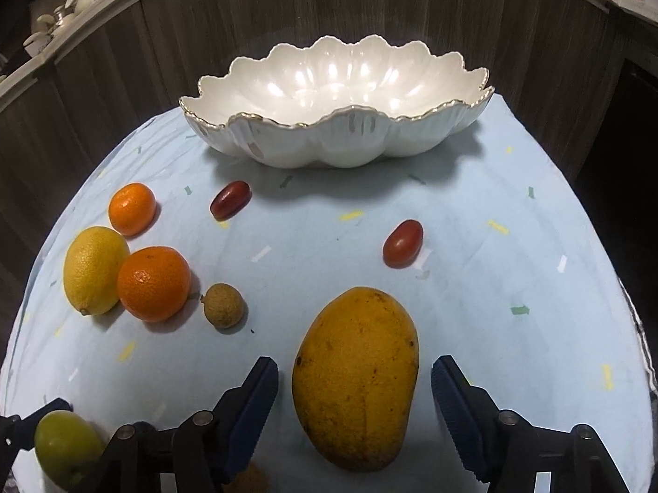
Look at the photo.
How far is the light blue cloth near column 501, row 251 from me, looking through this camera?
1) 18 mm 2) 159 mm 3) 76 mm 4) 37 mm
2)
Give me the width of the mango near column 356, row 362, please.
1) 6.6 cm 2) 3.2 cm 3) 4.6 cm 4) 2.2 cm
3)
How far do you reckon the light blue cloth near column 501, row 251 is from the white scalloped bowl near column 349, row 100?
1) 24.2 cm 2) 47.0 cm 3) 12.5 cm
1)
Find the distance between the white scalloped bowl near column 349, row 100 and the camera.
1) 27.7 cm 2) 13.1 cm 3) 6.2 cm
1)
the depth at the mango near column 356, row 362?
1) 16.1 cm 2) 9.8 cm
2)
